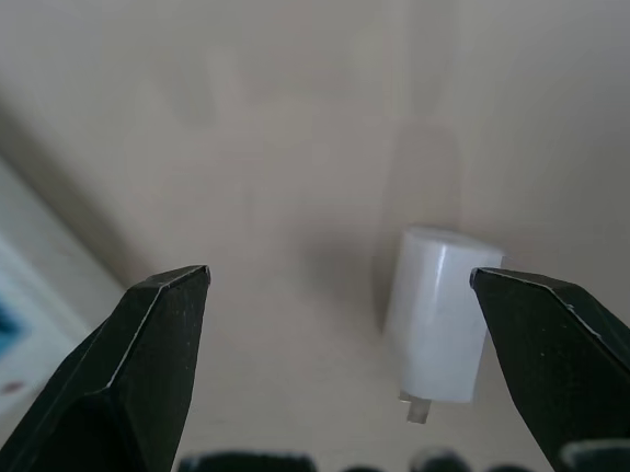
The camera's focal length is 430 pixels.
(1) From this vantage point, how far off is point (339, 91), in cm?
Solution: 14.9 centimetres
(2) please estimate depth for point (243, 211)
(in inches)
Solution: 6.0 inches
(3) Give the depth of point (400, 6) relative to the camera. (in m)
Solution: 0.145 metres
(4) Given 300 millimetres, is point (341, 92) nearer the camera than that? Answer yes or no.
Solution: yes
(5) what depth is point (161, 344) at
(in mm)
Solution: 71 millimetres
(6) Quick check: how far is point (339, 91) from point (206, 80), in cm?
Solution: 4.6 centimetres
